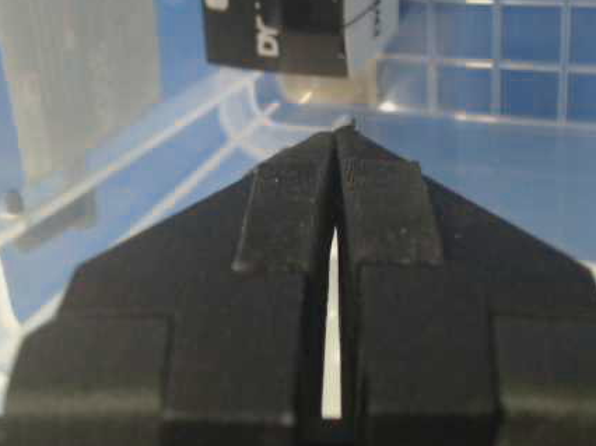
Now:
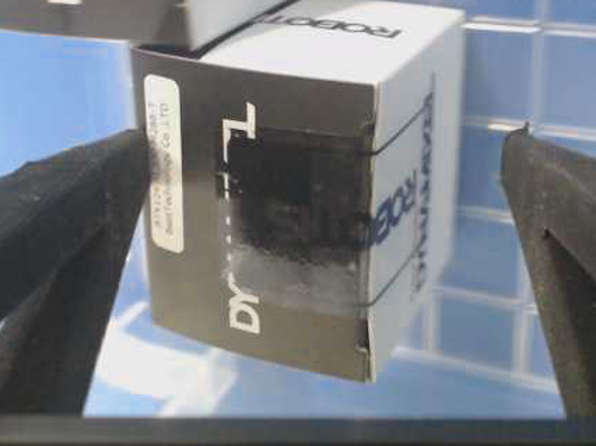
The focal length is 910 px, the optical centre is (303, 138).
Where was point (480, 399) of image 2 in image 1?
[535, 143]
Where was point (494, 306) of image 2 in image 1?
[543, 70]
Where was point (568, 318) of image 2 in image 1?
on the gripper
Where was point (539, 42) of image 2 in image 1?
out of view
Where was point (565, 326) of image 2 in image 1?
on the gripper
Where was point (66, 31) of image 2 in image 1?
out of view
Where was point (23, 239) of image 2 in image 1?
on the gripper
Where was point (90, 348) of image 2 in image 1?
on the gripper
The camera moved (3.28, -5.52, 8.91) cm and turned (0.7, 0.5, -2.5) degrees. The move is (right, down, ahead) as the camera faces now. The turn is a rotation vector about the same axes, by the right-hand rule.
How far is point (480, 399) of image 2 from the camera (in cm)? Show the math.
Same point in image 1: (535, 143)
Lens distortion: small
Without the rotation = (535, 143) rotated by (-0.7, -0.5, 2.5) degrees = (526, 164)
Disparity in y = 164 - 399 = -235 px
Pixels from centre = 164 - 138 = 26 px
Depth = (focal length × move down - pixels from centre × move ahead) / disparity = (910 × (-5.52) - 26 × 8.91) / (-235) = (-5023.2 - 231.66) / (-235) = -5254.86 / (-235) = 22.4 cm
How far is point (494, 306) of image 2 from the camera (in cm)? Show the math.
Same point in image 1: (543, 70)
Lens distortion: small
Without the rotation = (543, 70) rotated by (-0.7, -0.5, 2.5) degrees = (537, 92)
Disparity in y = 92 - 306 = -214 px
Pixels from centre = 92 - 138 = -46 px
Depth = (focal length × move down - pixels from centre × move ahead) / disparity = (910 × (-5.52) - (-46) × 8.91) / (-214) = (-5023.2 - (-409.86)) / (-214) = -4613.34 / (-214) = 21.6 cm
